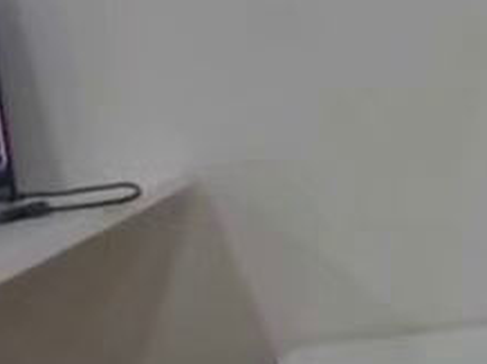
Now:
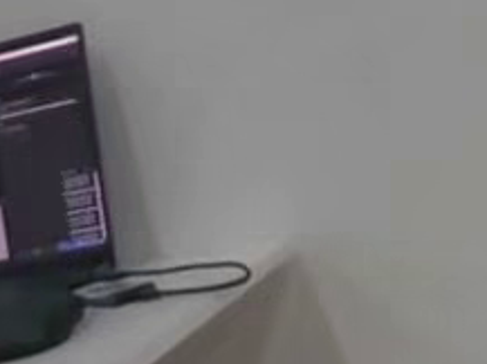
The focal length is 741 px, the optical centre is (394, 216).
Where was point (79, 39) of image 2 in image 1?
out of view
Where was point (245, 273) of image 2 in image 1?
[136, 191]
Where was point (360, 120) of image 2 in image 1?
[262, 50]
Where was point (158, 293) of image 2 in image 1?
[49, 209]
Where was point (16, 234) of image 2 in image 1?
out of view
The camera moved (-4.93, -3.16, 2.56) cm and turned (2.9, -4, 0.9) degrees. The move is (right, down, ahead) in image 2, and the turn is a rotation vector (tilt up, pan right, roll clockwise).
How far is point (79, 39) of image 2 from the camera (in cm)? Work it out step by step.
Match in image 1: out of view, so can't triangulate
Estimated depth: about 75.6 cm
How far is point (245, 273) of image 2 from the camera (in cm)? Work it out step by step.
Match in image 1: (136, 191)
Lens distortion: small
Corrected for the turn = (136, 191) rotated by (-2.9, 4, -0.9) degrees = (193, 232)
Shift in x = 193 - 245 = -52 px
Pixels from centre = 193 - 394 = -201 px
Depth = (focal length * move right - pixels from centre * move ahead) / shift = (741 * (-4.93) - (-201) * 2.56) / (-52) = (-3653.13 - (-514.56)) / (-52) = -3138.57 / (-52) = 60.4 cm
